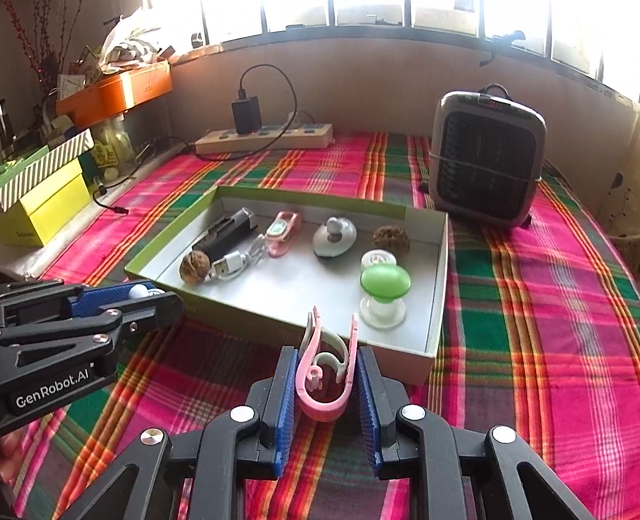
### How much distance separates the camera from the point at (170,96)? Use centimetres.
56.5 centimetres.

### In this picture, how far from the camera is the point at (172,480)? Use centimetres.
5.7 centimetres.

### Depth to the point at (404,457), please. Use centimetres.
6.2 centimetres.

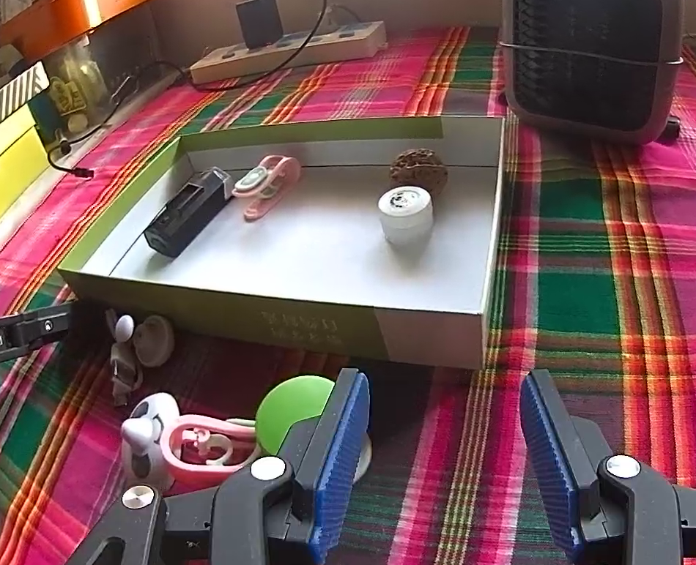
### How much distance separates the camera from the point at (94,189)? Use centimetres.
38.6 centimetres.

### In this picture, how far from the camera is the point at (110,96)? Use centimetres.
57.3 centimetres.

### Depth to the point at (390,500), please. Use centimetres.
14.3 centimetres.

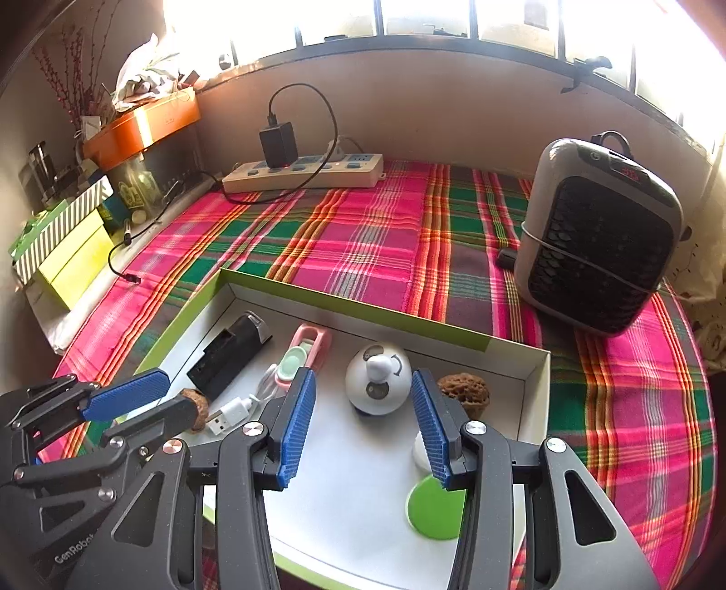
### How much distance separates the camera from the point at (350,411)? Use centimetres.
15.6 centimetres.

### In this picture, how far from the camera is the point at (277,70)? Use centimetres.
33.4 centimetres.

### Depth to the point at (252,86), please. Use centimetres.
35.9 centimetres.

